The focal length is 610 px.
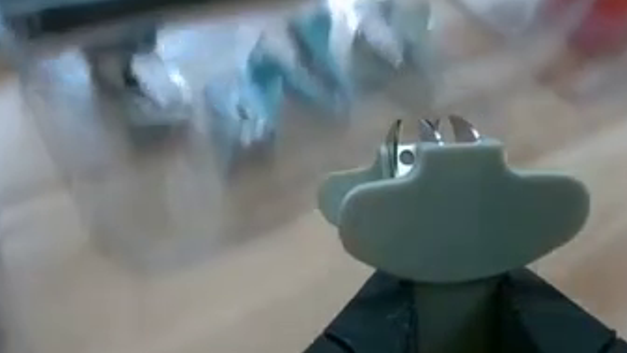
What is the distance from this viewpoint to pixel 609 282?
0.283 m

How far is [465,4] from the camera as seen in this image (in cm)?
41.5

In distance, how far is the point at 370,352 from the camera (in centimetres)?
6.9

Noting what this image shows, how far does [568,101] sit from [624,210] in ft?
0.275

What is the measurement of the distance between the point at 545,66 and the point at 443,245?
33.5cm

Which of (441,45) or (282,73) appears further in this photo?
(441,45)

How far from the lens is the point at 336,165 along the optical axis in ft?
1.013

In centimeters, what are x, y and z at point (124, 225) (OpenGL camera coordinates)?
(-8.0, -2.1, -27.1)

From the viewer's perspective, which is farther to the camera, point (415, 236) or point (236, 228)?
point (236, 228)

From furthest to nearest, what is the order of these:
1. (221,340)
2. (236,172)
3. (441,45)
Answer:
(441,45) → (236,172) → (221,340)

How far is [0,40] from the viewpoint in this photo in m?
0.324

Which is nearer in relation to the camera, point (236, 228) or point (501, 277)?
point (501, 277)

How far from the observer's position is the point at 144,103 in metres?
0.316

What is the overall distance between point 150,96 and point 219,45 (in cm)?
5.4

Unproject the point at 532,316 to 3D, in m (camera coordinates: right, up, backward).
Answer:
(0.029, -0.019, -0.077)

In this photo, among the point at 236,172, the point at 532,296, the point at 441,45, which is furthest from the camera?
the point at 441,45

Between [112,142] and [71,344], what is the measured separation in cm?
10.0

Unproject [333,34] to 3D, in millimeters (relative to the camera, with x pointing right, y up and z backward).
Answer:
(11, 76, -326)

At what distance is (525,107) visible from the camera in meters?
0.357

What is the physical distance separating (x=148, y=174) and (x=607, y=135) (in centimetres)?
26.3

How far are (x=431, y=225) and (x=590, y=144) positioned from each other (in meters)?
0.297

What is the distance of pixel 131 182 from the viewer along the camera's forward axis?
0.285 metres

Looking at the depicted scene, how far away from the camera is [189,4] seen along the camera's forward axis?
364 millimetres
